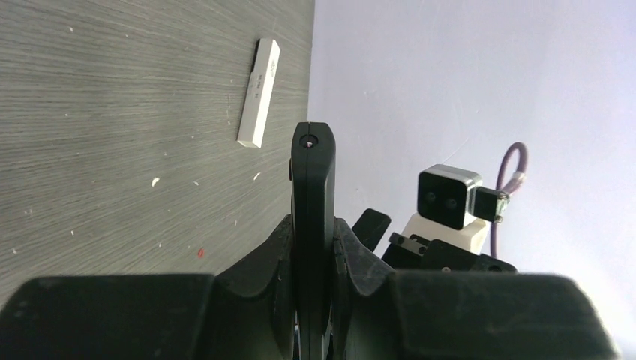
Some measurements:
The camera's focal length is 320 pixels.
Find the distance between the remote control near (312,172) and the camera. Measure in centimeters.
Looks like 9.0 centimeters.

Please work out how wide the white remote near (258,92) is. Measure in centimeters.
Something like 3.4 centimeters.

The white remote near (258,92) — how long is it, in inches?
6.2 inches end to end.

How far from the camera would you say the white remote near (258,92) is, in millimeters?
The depth is 440 millimeters.

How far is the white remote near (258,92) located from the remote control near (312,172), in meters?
Around 0.377 meters, point to point.

